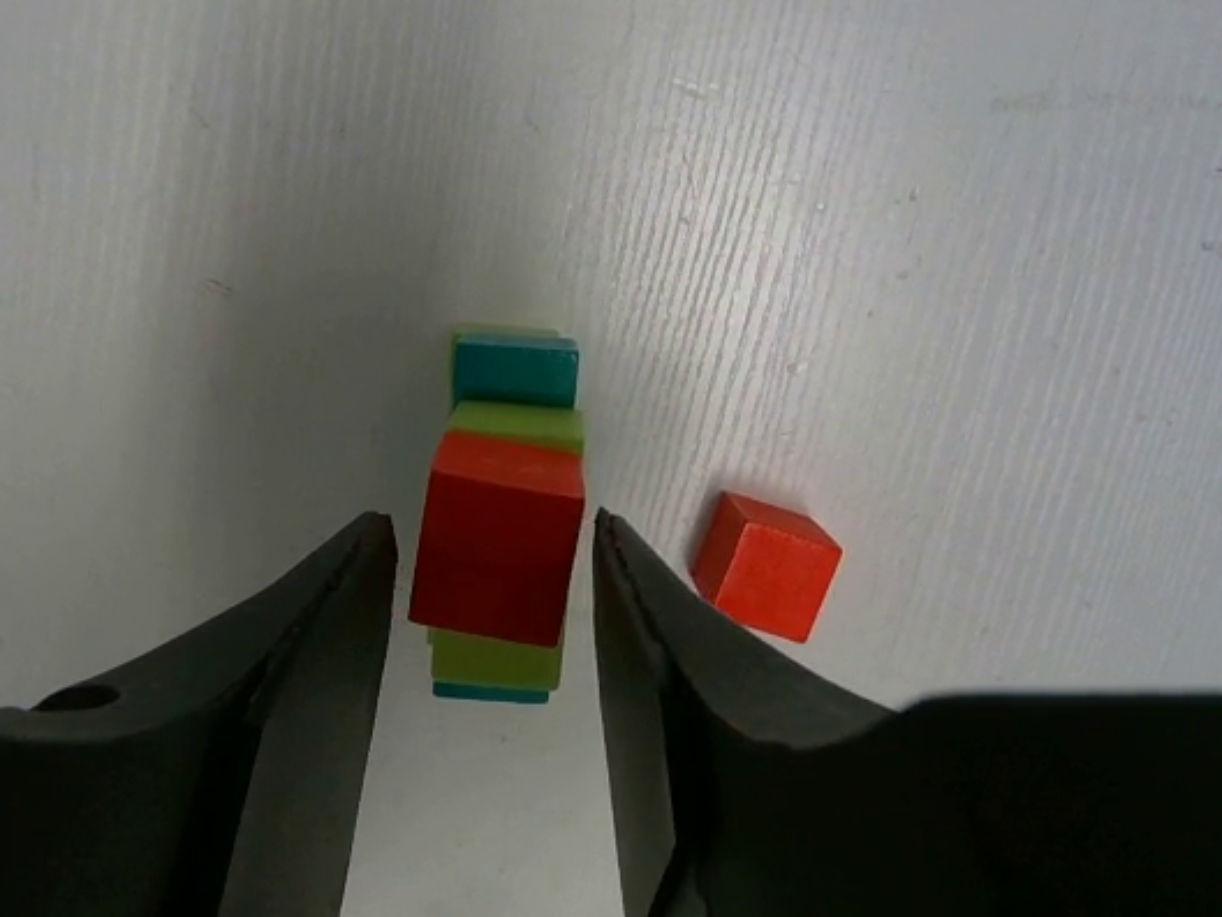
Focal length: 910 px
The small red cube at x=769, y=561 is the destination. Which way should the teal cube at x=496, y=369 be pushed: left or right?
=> Right
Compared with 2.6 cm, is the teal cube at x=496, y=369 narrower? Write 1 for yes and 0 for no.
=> 1
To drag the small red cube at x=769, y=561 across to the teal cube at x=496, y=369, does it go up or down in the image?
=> Up
